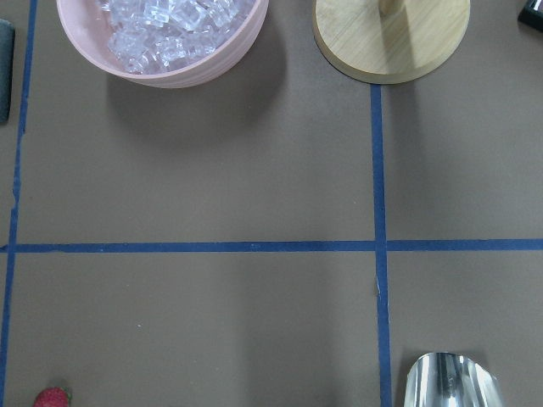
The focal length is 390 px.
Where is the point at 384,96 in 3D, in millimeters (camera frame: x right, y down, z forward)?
(111, -105, 387)

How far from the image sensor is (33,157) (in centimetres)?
45.2

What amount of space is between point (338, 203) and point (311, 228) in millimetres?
36

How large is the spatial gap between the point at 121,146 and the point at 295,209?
0.206m

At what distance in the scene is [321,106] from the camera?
0.397m

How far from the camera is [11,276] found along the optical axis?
439mm

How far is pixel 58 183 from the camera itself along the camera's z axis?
1.448ft

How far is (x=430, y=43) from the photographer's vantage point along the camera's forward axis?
37.5 centimetres

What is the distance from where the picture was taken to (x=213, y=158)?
1.350 feet

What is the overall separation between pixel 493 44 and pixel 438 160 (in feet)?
0.409

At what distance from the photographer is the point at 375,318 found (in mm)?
364

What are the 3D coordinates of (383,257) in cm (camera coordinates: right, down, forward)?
(10.5, 5.2, 36.9)

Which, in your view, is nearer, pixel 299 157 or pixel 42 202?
pixel 299 157

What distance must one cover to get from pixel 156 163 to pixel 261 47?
0.547ft

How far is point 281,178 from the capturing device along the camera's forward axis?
396 mm

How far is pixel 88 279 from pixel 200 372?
15.6cm

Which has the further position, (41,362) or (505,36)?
(41,362)

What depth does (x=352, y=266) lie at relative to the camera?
1.224ft

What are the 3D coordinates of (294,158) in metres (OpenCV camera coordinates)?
(0.022, -0.045, 0.396)

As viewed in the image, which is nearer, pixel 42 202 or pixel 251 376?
pixel 251 376

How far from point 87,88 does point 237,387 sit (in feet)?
1.193
